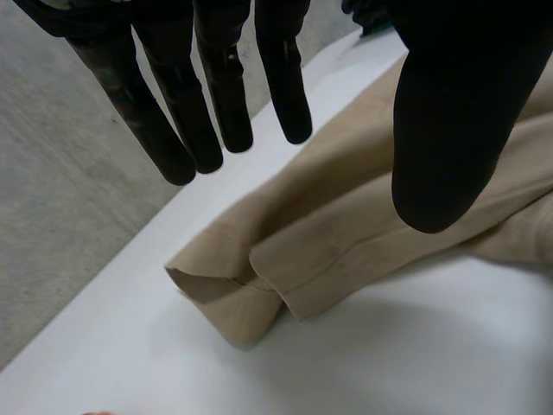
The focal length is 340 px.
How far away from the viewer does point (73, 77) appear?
1.605 ft

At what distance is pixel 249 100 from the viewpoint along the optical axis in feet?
2.349

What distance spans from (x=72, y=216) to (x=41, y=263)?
0.075 meters

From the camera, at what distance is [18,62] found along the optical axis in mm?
444

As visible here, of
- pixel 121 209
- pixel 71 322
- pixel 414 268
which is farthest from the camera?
pixel 121 209

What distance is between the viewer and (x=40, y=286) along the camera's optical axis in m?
0.469

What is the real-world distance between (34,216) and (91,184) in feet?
0.282

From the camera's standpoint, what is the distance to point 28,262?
45.9 cm

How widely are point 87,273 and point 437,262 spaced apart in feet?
1.638

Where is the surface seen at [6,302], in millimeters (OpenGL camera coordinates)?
(-358, -122, -445)

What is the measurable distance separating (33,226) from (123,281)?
156 millimetres

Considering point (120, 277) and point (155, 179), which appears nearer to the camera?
point (120, 277)

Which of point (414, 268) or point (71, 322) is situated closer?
point (414, 268)

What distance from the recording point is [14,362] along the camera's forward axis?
43.6 centimetres

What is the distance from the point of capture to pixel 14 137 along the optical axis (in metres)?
0.443

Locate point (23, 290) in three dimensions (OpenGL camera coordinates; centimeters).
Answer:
(-34.5, -10.8, -45.7)

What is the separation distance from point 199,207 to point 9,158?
0.252m

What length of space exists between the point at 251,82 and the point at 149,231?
1.263ft

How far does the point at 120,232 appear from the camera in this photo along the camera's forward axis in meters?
0.542

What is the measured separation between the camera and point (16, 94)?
44.3 centimetres

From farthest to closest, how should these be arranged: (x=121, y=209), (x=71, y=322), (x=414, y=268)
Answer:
(x=121, y=209)
(x=71, y=322)
(x=414, y=268)

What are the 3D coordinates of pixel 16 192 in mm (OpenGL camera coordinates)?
(-347, 24, -448)

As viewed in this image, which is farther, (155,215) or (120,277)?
(155,215)
